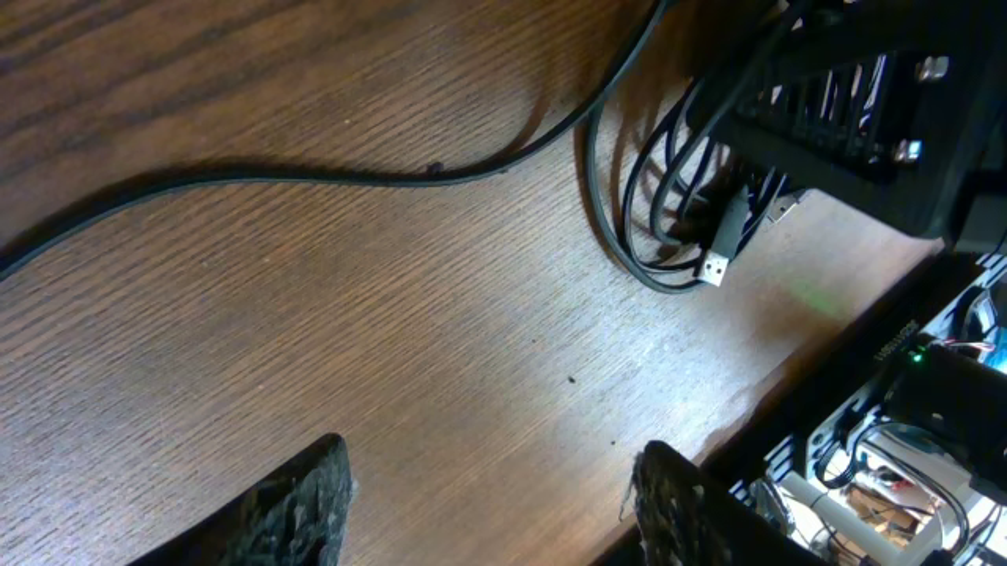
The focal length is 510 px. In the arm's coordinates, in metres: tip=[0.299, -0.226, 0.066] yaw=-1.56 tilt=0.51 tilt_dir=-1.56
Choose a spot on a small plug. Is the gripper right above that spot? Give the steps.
Small plug: at (718, 253)
Going straight down, the gripper lands at: (374, 291)
Offset right in the image ≈ 0.147 m
Offset up in the image ≈ -0.013 m (as if seen from straight overhead; perspective puts the point's pixel above the landing spot)
Image right, in the arm's axes = (cos(yaw), sin(yaw)) = (cos(-1.56), sin(-1.56)) = (0.011, -1.000)
Image up, in the arm's axes = (-sin(yaw), cos(yaw)) = (1.000, 0.011)
Move = offset right × image right + offset up × image up = 0.147 × (0.011, -1.000) + (-0.013) × (1.000, 0.011) = (-0.011, -0.147) m
Goal = tip + move = (0.299, -0.226) + (-0.011, -0.147) = (0.288, -0.373) m
Distance to move = √((-0.011)² + (-0.147)²) = 0.147 m
Lined up (within 0.02 m)? 0.147 ≥ 0.02, so no
